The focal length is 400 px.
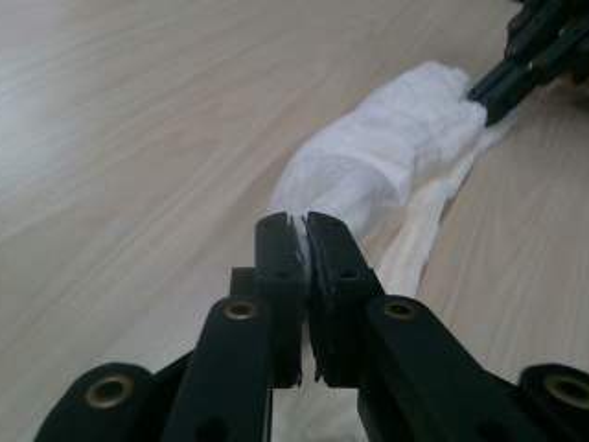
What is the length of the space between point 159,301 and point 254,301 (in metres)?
0.107

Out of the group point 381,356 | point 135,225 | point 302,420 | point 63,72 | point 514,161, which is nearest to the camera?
point 381,356

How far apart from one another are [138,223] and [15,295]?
6.0 centimetres

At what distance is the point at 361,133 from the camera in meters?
0.230

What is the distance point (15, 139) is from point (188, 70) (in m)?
0.122

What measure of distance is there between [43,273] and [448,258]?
19.4 cm

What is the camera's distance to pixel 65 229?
0.586ft

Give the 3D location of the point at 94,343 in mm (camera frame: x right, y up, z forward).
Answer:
(-78, -48, 150)

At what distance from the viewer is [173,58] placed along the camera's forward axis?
28.5 cm

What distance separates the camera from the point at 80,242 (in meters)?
0.176

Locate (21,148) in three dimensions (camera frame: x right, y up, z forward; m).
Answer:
(-0.148, 0.040, 0.204)

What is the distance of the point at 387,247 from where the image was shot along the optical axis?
8.04 inches

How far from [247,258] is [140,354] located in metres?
0.063

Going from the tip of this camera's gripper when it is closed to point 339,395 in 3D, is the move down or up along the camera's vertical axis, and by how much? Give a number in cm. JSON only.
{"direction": "down", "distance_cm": 5.8}

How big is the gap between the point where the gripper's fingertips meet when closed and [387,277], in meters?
0.094

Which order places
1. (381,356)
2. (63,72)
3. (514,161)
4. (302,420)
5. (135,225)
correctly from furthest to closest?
(514,161) > (63,72) > (135,225) > (302,420) > (381,356)

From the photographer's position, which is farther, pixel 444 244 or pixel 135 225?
pixel 444 244

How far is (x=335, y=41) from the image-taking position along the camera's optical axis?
34.4 centimetres

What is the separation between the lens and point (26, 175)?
0.633 ft

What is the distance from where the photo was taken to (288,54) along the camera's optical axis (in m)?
0.316

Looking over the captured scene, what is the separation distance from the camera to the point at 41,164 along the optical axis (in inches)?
7.85

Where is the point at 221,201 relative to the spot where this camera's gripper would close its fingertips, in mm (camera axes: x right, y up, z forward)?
(-38, 18, 94)

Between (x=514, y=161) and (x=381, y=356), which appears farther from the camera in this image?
(x=514, y=161)

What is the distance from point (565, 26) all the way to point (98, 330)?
33.0cm

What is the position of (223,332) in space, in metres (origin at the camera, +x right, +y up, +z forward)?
(-0.012, -0.018, 0.065)

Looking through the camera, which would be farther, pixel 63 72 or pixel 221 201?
pixel 63 72

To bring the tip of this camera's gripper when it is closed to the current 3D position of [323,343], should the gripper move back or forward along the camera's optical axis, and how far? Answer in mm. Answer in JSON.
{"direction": "back", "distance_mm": 32}
